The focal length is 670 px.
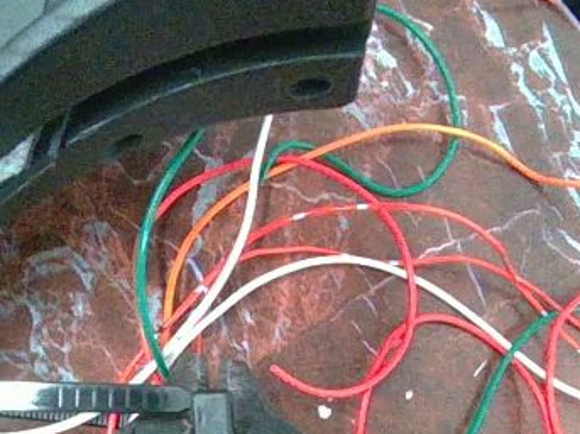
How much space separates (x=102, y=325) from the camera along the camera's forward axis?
0.153 meters

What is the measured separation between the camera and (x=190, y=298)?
0.533 feet

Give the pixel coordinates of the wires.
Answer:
(403,244)

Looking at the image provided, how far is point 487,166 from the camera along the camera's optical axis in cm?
20.5

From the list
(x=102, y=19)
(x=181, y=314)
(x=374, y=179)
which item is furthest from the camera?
(x=374, y=179)

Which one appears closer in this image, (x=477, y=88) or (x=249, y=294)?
(x=249, y=294)

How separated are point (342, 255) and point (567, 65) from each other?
0.106m

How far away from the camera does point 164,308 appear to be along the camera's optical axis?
15.9cm

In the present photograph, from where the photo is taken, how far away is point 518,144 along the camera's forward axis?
211 millimetres

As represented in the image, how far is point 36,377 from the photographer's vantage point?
5.68 inches

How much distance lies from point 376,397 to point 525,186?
81 mm

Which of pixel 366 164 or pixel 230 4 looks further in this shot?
pixel 366 164

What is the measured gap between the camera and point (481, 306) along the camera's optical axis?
19.0cm

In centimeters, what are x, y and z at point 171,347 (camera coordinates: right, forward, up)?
(-2.9, 15.7, -3.1)

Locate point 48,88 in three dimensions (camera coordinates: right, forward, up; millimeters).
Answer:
(-29, 78, 15)

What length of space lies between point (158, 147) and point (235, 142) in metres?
0.021

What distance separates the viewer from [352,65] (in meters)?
0.100
